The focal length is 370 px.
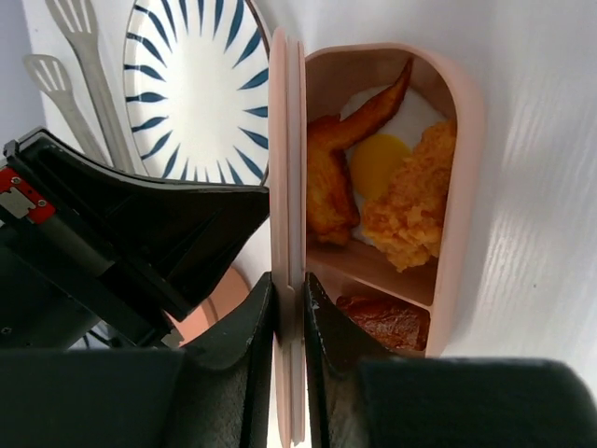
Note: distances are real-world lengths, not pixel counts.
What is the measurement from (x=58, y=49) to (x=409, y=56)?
19.32 inches

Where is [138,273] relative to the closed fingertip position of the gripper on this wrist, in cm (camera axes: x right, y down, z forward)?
(-6.4, 0.0, 0.6)

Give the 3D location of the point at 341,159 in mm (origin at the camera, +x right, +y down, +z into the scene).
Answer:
(25, -39, 209)

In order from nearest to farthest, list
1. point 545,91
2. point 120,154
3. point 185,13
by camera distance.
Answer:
point 545,91
point 185,13
point 120,154

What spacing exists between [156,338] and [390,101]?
15.7 cm

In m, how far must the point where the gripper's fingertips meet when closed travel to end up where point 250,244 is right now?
0.170

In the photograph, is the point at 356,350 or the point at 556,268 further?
the point at 556,268

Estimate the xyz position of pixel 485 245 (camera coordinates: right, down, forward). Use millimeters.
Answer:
(97, 9, 188)

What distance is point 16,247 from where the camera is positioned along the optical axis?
0.121m

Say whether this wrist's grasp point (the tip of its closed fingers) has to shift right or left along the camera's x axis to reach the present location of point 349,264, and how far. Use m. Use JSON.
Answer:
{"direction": "right", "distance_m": 0.034}

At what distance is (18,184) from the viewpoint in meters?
0.118

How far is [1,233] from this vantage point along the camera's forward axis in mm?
118

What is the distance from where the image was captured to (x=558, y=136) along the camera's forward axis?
0.156 meters

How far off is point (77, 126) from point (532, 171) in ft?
1.662

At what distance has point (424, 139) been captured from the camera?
0.549 feet

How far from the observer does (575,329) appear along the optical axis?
0.172m

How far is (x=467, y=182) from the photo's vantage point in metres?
0.156

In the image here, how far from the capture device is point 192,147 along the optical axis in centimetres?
32.2

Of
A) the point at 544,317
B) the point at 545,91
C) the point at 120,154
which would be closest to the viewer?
the point at 545,91

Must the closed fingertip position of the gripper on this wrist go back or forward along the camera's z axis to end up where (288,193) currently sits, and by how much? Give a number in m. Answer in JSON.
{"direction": "back", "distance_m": 0.028}

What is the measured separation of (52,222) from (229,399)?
111 millimetres

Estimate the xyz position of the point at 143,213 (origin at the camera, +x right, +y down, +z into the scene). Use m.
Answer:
(-0.068, -0.006, 0.160)

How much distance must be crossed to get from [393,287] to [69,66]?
48.8 centimetres

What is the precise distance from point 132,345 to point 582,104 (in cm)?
21.5

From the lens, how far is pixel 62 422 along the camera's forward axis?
0.098ft

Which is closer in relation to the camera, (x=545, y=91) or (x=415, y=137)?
(x=545, y=91)

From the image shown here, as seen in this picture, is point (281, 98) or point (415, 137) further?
point (415, 137)
